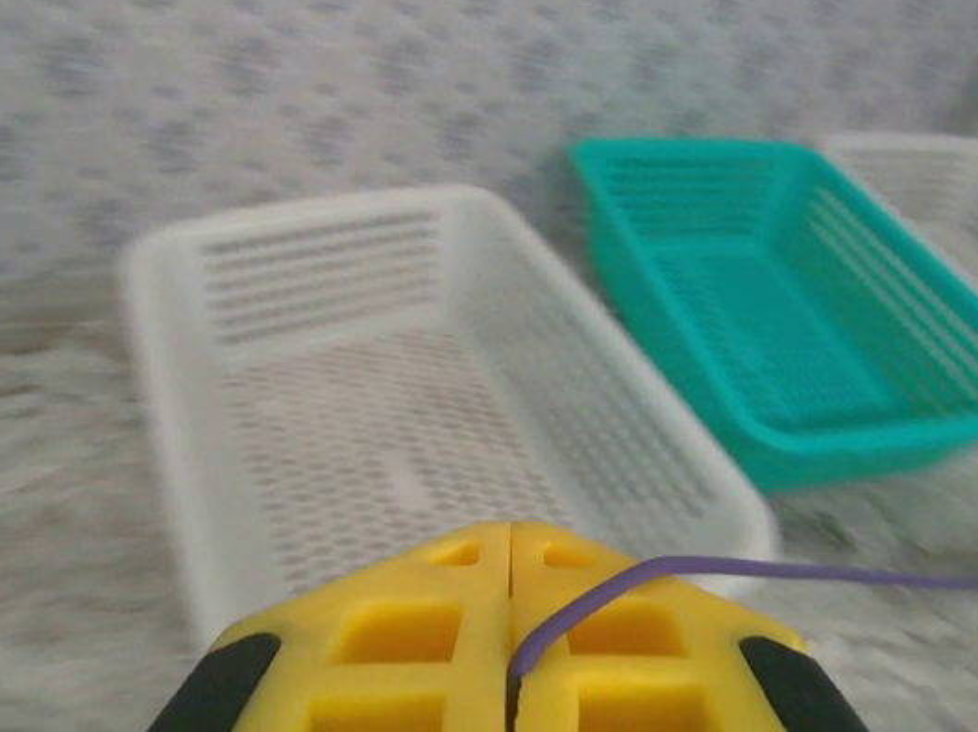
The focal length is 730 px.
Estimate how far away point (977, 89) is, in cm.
80.1
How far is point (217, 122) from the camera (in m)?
0.552
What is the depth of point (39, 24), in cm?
47.1
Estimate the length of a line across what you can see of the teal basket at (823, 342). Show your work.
Real size ≈ 36.3 cm
Opposite edges: (597, 141), (942, 457)
Size in the image = sqrt((942 - 597)^2 + (457 - 141)^2) = 468 px
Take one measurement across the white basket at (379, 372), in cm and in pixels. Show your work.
Real size ≈ 26.8 cm
Opposite edges: (154, 436), (646, 362)
Size in the image = sqrt((646 - 154)^2 + (436 - 362)^2) = 498 px
